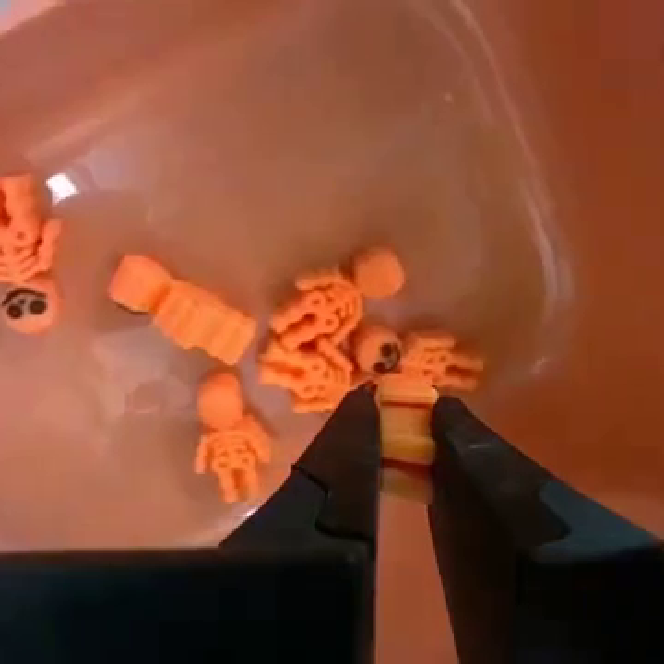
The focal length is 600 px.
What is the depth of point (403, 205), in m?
0.152
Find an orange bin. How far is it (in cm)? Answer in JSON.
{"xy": [268, 135], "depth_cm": 14.1}
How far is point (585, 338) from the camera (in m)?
0.158
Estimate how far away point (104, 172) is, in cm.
13.6
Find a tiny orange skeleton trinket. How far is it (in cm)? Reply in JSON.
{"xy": [237, 441], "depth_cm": 15.5}
